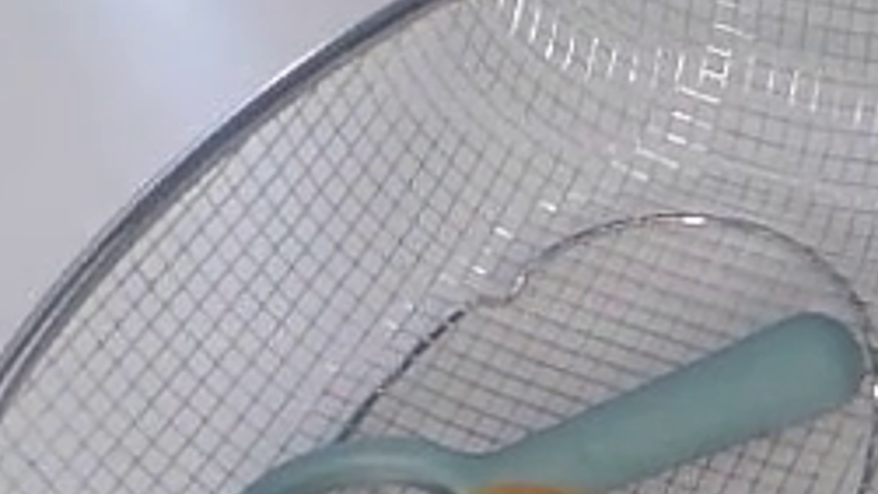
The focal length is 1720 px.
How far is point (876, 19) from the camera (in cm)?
42.1
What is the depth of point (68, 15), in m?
0.57
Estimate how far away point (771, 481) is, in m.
0.40
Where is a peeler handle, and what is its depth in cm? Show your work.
Position in the image: (802, 362)
Endpoints: (649, 384), (684, 465)
Apparent size = sqrt((684 - 649)^2 + (465 - 384)^2) = 88 px
Physical size ≈ 2.1 cm
Depth = focal length * physical size / apparent size = 1720 * 2.1 / 88 = 41.0 cm
